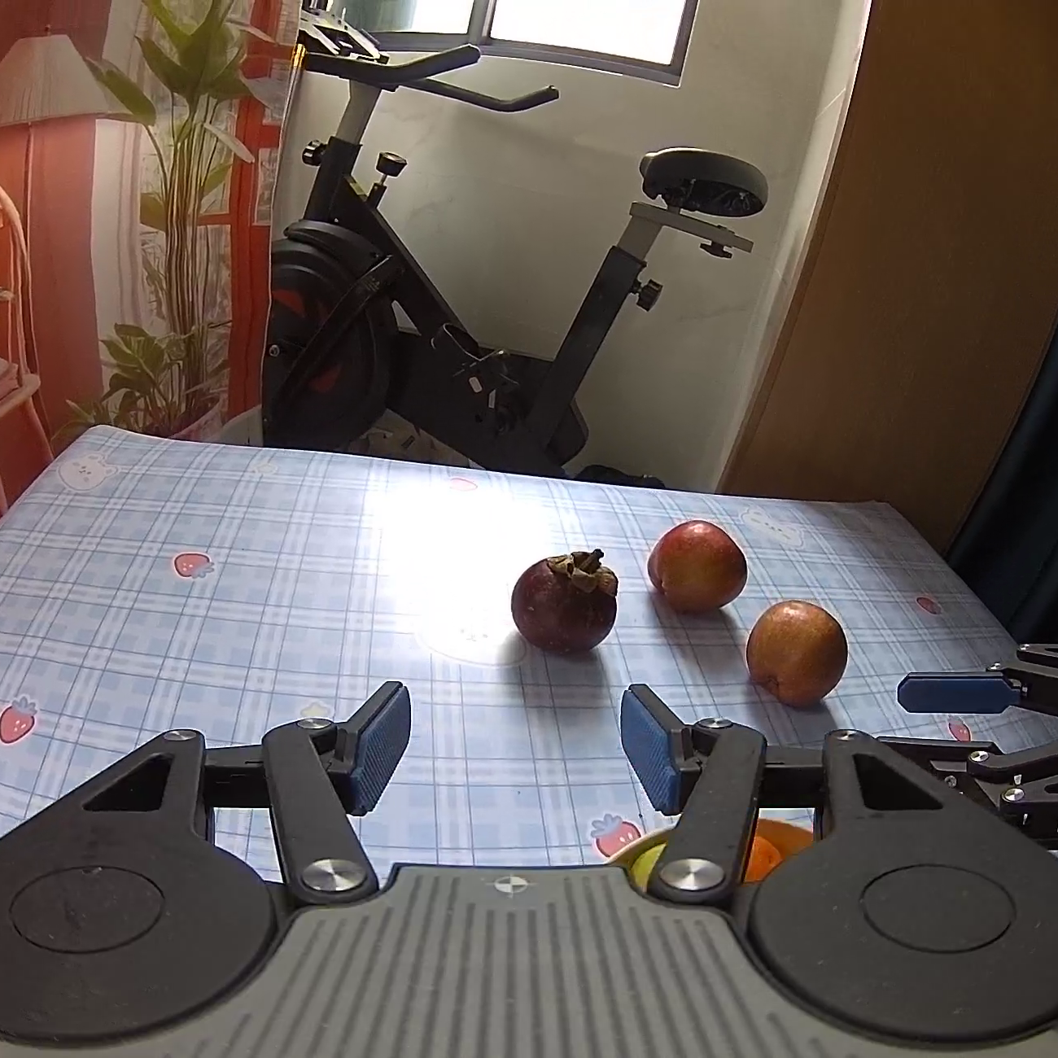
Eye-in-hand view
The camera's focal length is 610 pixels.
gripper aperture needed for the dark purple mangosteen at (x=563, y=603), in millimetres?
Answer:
Around 59 millimetres
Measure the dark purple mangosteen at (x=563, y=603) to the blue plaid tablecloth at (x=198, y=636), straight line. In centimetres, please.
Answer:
Around 20.9 centimetres
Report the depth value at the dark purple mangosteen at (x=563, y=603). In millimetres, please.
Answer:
Around 327 millimetres
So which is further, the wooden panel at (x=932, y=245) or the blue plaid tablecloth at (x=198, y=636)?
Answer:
The wooden panel
